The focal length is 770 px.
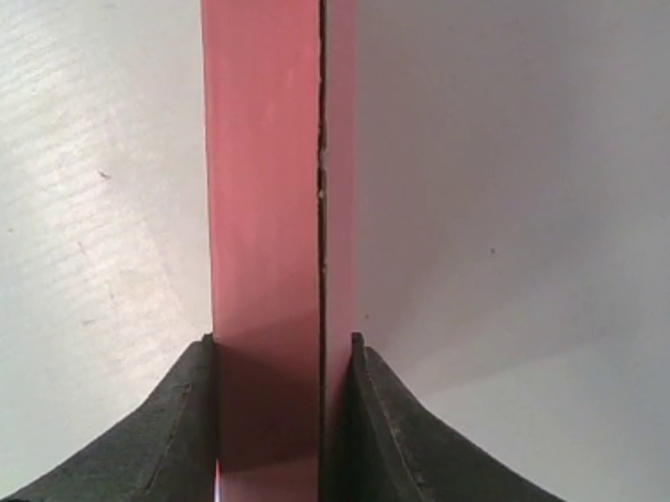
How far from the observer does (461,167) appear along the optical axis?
0.209 m

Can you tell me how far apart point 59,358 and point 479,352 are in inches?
4.80

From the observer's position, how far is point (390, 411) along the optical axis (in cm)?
10.6

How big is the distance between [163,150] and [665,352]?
0.484 ft

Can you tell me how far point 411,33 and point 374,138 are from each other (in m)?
0.029

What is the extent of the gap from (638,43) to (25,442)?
20.6cm

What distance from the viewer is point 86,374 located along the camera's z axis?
0.224 m

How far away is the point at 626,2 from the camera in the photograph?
0.202 metres

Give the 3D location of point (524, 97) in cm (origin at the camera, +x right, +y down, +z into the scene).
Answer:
(4.9, -4.0, 20.6)

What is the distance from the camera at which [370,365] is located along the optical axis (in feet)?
0.424

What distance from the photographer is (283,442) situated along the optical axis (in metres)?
0.135

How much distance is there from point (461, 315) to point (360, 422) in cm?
10.3

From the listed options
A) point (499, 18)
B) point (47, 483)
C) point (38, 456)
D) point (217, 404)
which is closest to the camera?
point (47, 483)

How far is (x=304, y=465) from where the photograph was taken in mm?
135

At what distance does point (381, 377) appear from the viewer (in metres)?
0.122

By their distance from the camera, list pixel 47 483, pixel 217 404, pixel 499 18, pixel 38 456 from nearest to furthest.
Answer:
1. pixel 47 483
2. pixel 217 404
3. pixel 499 18
4. pixel 38 456

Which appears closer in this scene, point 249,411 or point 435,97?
point 249,411

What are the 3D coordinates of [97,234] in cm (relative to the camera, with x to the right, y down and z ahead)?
(-6.9, -0.5, 21.9)

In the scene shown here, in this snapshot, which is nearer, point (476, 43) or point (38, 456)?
point (476, 43)

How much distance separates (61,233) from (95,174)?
0.020 meters

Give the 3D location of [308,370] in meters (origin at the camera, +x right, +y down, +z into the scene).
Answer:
(-0.005, 0.021, 0.134)

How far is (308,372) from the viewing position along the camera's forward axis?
0.439 feet

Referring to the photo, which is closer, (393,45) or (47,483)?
(47,483)
